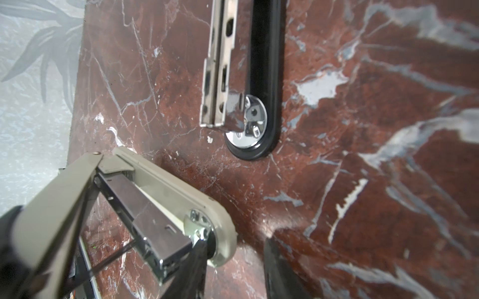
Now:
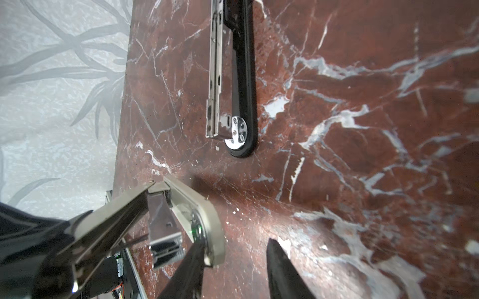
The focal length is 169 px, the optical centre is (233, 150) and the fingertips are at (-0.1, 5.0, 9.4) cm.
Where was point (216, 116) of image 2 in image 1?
[218, 92]
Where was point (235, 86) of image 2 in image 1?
[249, 49]
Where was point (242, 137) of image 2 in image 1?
[257, 131]
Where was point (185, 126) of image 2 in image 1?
[162, 101]
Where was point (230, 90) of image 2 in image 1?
[243, 53]
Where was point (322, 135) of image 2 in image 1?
[411, 148]
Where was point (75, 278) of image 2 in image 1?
out of view
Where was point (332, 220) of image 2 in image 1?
[413, 293]
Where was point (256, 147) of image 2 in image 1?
[276, 149]
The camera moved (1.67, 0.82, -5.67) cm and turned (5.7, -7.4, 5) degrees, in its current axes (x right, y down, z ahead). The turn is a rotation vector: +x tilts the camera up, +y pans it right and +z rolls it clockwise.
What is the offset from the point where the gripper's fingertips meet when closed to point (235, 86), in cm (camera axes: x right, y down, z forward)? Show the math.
Same point in image 1: (249, 49)
Lens distortion: small
Corrected for the turn = (249, 49) rotated by (-5.7, 7.4, -5) degrees = (262, 67)
Parallax in x = 262 − 235 = 27 px
Pixels from centre = 262 − 233 = 29 px
Depth = (focal length × move right − pixels from centre × move ahead) ÷ parallax = (169 × 1.67 − 29 × (-5.67)) ÷ 27 = (282.23 − (-164.43)) ÷ 27 = 446.66 ÷ 27 = 16.5 cm
Right of the camera ≈ 0.2 cm
Down from the camera ≈ -5.8 cm
From the fingertips = (right, down, depth) − fingertips = (0.2, -5.8, 16.5) − (-0.1, 5.0, 9.4) = (0.3, -10.8, 7.1) cm
Is that point where the fingertips would close? no
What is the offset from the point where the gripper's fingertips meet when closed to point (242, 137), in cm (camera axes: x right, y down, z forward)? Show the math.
Same point in image 1: (257, 131)
Lens distortion: small
Corrected for the turn = (257, 131) rotated by (-5.7, 7.4, -5) degrees = (278, 145)
Parallax in x = 278 − 242 = 36 px
Pixels from centre = 278 − 233 = 45 px
Depth = (focal length × move right − pixels from centre × move ahead) ÷ parallax = (169 × 1.67 − 45 × (-5.67)) ÷ 36 = (282.23 − (-255.15)) ÷ 36 = 537.38 ÷ 36 = 14.9 cm
Right of the camera = (x − centre x) × depth ÷ focal length = (242 − 233) × 14.9 ÷ 169 = 0.8 cm
Down from the camera = (y − centre y) × depth ÷ focal length = (137 − 150) × 14.9 ÷ 169 = -1.1 cm
From the fingertips = (right, down, depth) − fingertips = (0.8, -1.1, 14.9) − (-0.1, 5.0, 9.4) = (0.9, -6.1, 5.5) cm
Is that point where the fingertips would close? no
